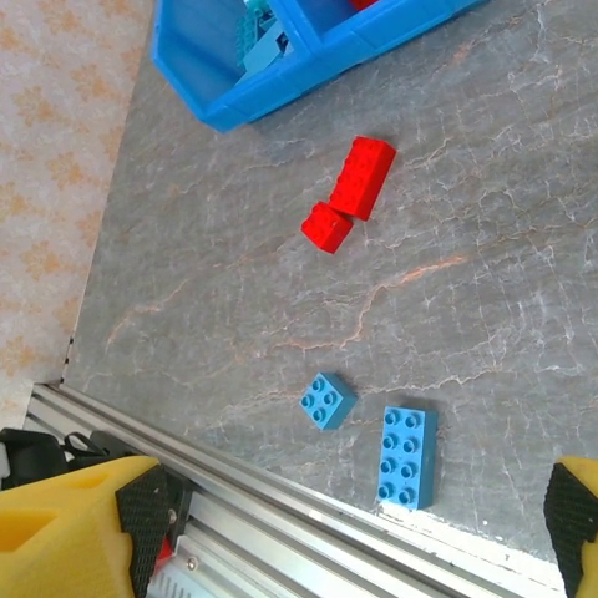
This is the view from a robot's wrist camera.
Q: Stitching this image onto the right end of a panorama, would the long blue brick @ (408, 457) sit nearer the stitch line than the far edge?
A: No
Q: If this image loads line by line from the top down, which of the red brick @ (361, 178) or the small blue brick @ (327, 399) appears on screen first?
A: The red brick
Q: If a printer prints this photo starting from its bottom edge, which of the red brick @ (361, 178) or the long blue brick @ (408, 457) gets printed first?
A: The long blue brick
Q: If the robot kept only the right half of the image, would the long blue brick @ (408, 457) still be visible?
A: Yes
